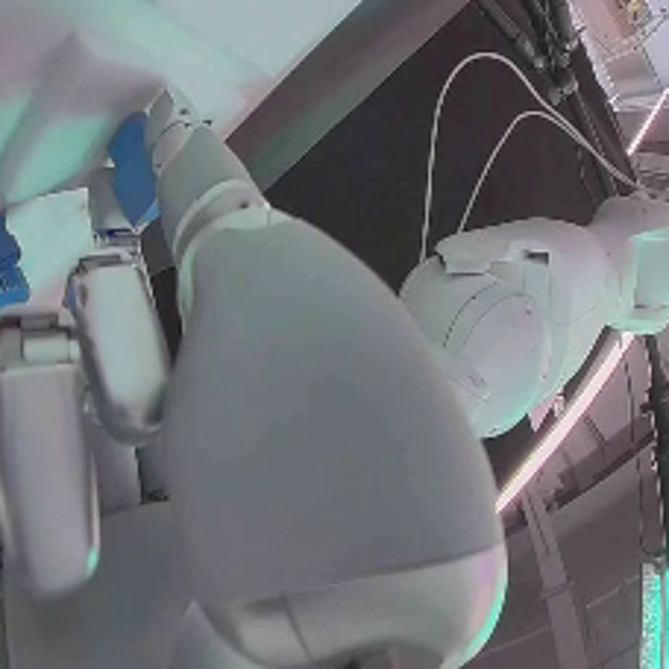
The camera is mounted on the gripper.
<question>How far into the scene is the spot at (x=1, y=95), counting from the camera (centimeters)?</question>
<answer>The depth is 6.1 centimeters.</answer>
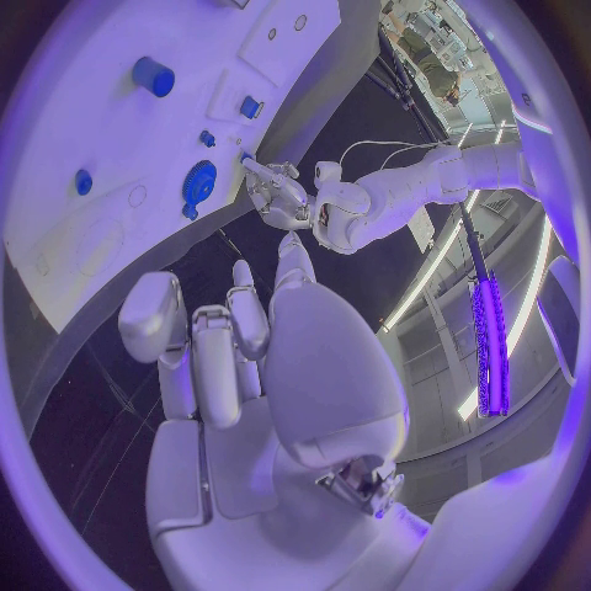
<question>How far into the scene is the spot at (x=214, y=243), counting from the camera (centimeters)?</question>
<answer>The depth is 92.9 centimeters.</answer>
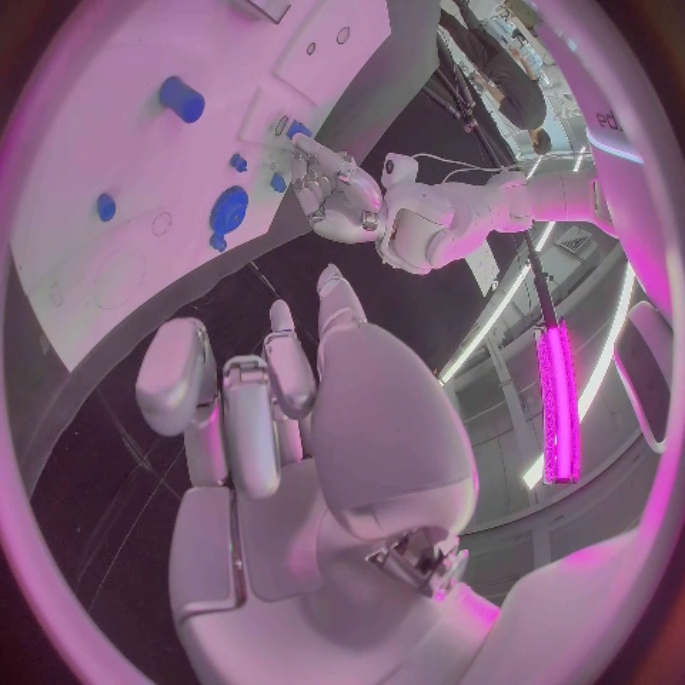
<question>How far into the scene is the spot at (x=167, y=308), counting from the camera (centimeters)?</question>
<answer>The depth is 22.6 centimeters.</answer>
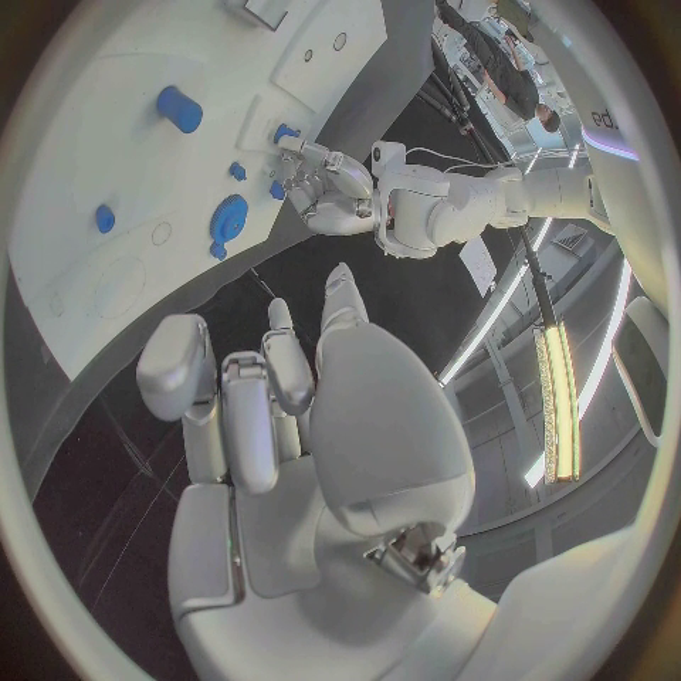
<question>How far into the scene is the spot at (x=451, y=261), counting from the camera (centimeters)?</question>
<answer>The depth is 93.8 centimeters.</answer>
